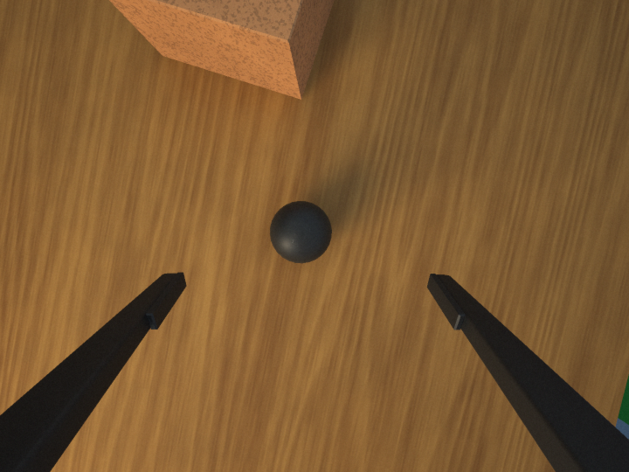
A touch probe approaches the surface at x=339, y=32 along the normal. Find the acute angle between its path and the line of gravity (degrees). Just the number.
0
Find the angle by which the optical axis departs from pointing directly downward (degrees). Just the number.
4
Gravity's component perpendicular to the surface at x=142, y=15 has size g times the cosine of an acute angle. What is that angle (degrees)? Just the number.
90
